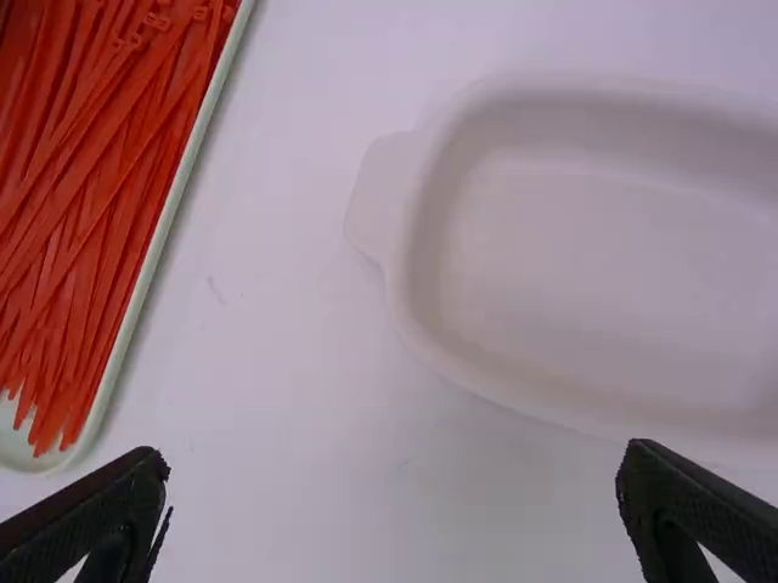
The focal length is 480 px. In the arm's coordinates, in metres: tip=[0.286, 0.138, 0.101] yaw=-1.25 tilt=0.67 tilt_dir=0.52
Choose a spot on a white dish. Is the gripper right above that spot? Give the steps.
White dish: pixel (584, 267)
Going straight down, the gripper lands at: (439, 427)
Error right in the picture: about 0.072 m
Error up in the picture: about 0.075 m
Picture right, in the arm's axes = (cos(yaw), sin(yaw)) = (cos(-1.25), sin(-1.25)) = (0.315, -0.949)
Picture up, in the arm's axes = (-sin(yaw), cos(yaw)) = (0.949, 0.315)
Move = error right * picture right + error up * picture up = 0.072 * (0.315, -0.949) + 0.075 * (0.949, 0.315) = (0.094, -0.045) m
Goal = tip + move = (0.286, 0.138) + (0.094, -0.045) = (0.380, 0.093) m
Distance to move = sqrt(0.094^2 + (-0.045)^2) = 0.104 m
Lined up (within 0.02 m)? 0.104 >= 0.02, so no
